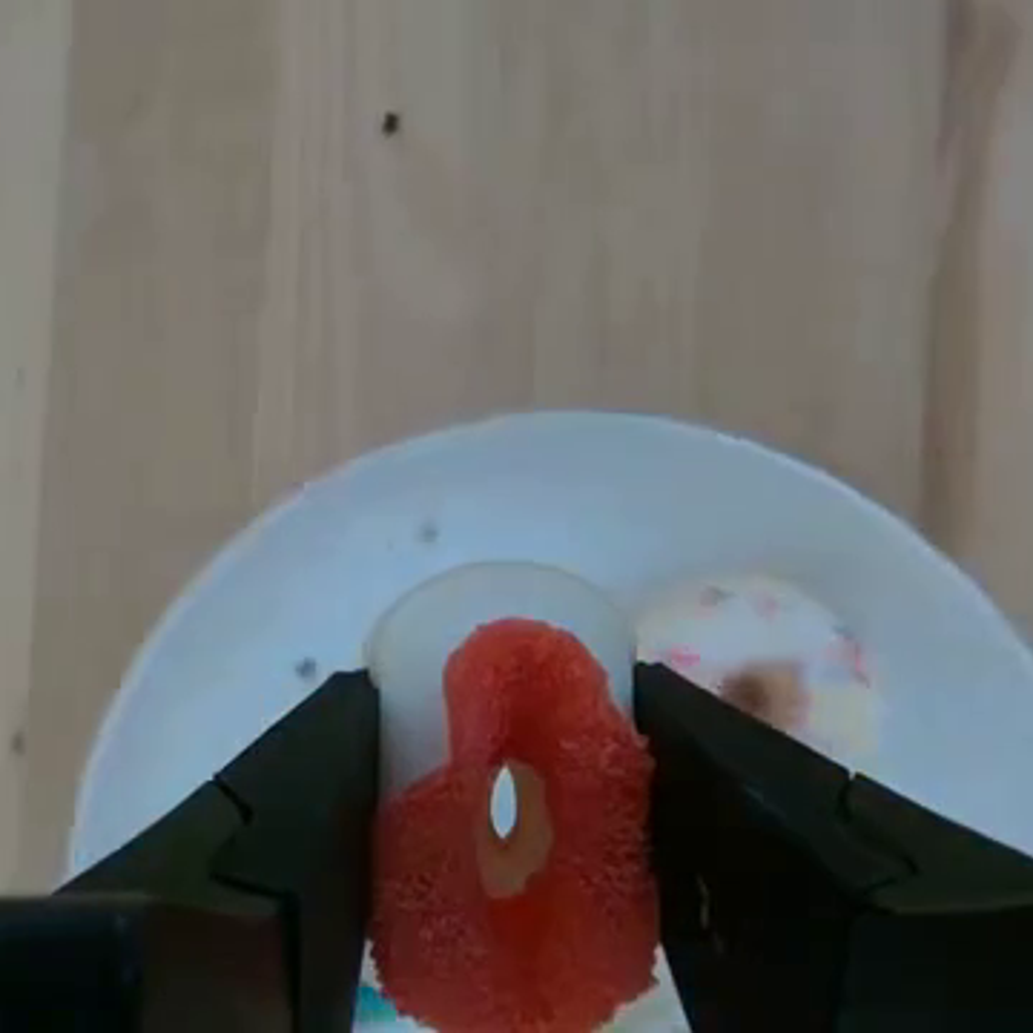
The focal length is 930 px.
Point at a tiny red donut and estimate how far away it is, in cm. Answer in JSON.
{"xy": [515, 919], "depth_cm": 8.6}
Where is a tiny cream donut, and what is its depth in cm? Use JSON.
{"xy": [736, 632], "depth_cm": 18.9}
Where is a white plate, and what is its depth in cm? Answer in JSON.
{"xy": [635, 500], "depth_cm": 18.9}
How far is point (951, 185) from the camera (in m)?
0.20
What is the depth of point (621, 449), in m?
0.18
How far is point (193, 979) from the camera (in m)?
0.04
